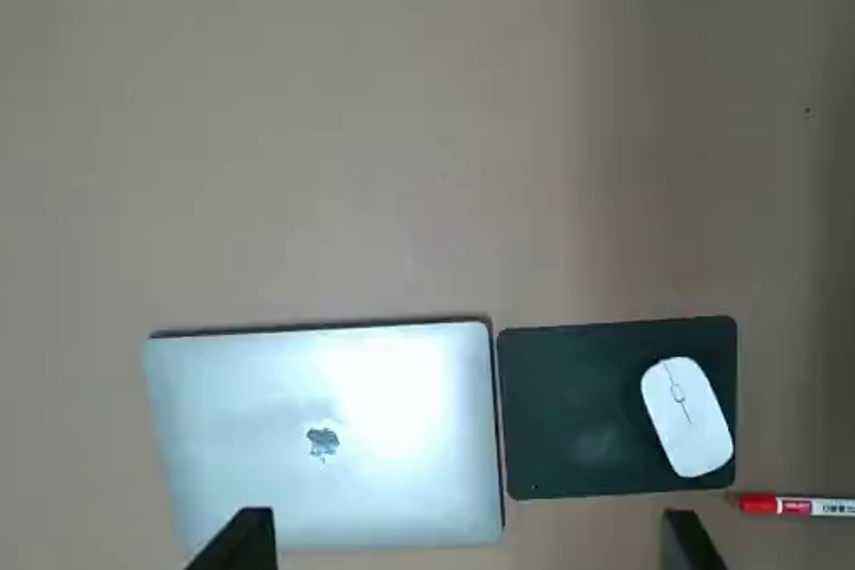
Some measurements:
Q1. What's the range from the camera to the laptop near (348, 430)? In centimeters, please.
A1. Approx. 58.4 cm

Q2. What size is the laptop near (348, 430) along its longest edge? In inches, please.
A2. Approx. 12.1 in

